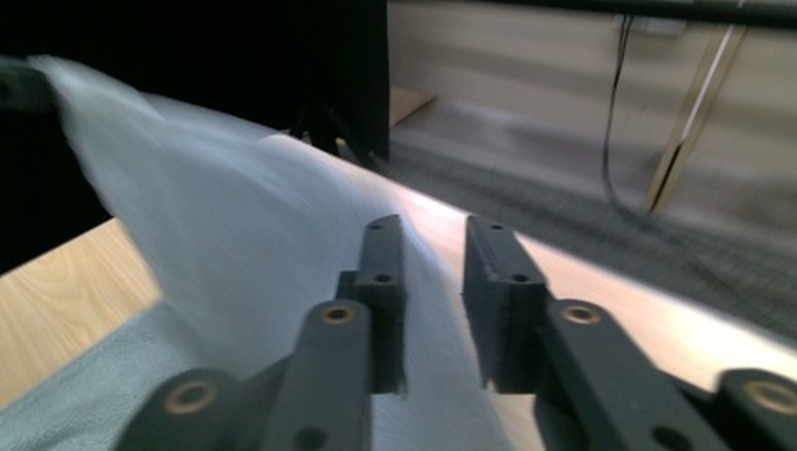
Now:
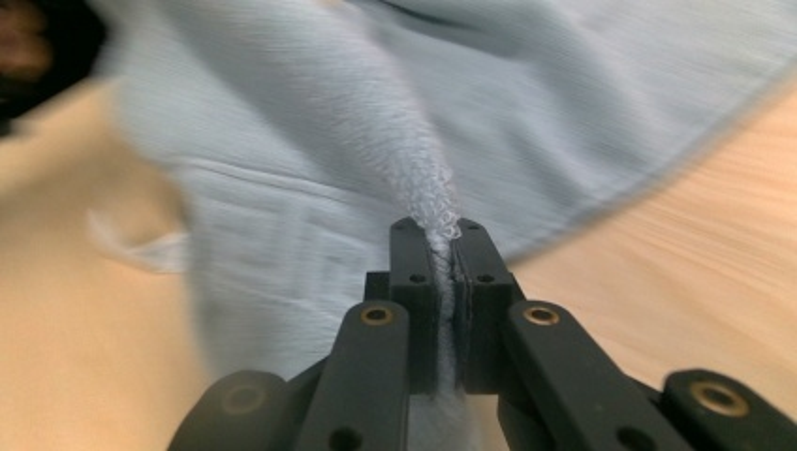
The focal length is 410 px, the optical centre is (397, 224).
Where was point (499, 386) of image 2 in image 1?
on the gripper
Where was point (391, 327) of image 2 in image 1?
on the gripper
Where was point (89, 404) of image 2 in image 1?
out of view
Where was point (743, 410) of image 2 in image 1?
on the gripper
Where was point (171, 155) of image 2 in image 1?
out of view
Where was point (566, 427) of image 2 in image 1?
on the gripper
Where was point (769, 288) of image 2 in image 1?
out of view
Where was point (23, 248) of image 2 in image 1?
out of view
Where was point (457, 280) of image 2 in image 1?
on the gripper
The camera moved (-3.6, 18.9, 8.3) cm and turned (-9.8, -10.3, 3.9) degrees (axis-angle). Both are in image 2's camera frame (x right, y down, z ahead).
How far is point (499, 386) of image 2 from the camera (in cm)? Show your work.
Match in image 1: it moves with the camera, so can't triangulate
Estimated depth: about 8.8 cm
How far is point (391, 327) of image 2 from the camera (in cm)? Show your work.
Match in image 1: it moves with the camera, so can't triangulate
Estimated depth: about 7.4 cm
